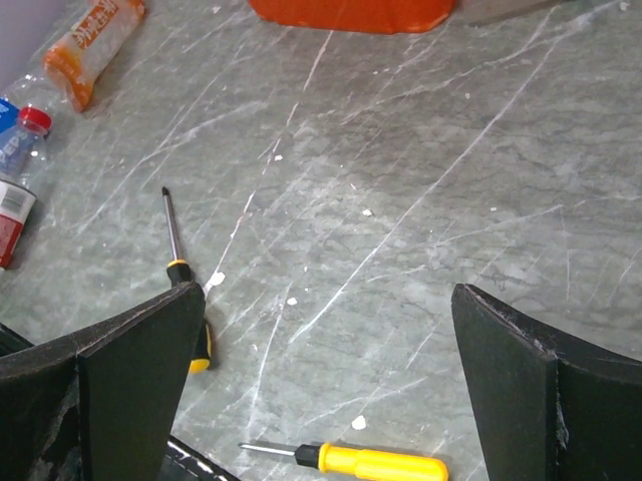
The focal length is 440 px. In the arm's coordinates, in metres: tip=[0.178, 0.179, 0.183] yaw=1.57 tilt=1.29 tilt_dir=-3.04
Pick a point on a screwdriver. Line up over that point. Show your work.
Screwdriver: at (325, 453)
Where the gripper would land: (427, 359)
Error right in the image: about -0.068 m
Error up in the image: about -0.059 m
Image right, in the arm's axes = (cos(yaw), sin(yaw)) = (cos(1.57), sin(1.57)) = (0.001, 1.000)
Image up, in the arm's axes = (-sin(yaw), cos(yaw)) = (-1.000, 0.001)
Move = error right * image right + error up * image up = -0.068 * (0.001, 1.000) + (-0.059) * (-1.000, 0.001) = (0.059, -0.068) m
Goal = tip + move = (0.178, 0.179) + (0.059, -0.068) = (0.237, 0.111) m
Distance to move = sqrt(0.059^2 + (-0.068)^2) = 0.090 m
Lined up to begin with (within 0.02 m)? 0.090 >= 0.02, so no
